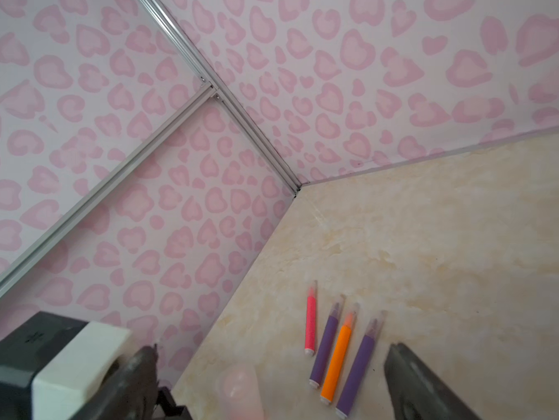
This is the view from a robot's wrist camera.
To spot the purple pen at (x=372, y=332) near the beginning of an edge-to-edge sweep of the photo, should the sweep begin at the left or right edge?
Right.
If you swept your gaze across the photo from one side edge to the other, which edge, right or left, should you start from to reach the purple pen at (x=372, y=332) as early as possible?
Right.
